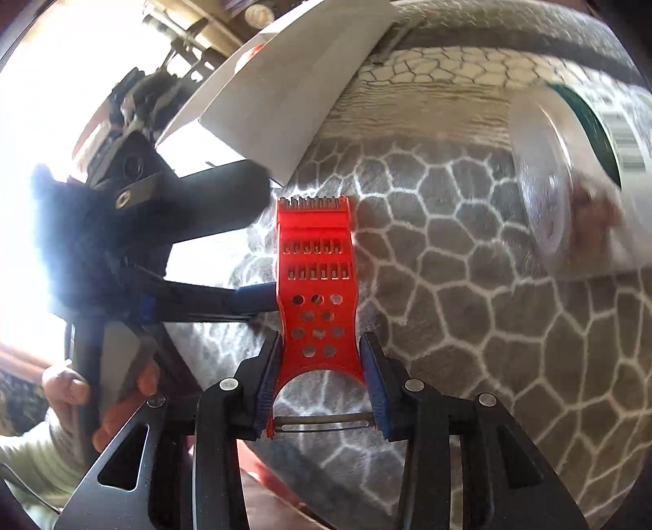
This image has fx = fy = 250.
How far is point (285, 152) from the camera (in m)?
0.202
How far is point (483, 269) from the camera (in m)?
0.110
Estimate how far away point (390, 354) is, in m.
0.123
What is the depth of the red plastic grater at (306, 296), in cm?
13.3
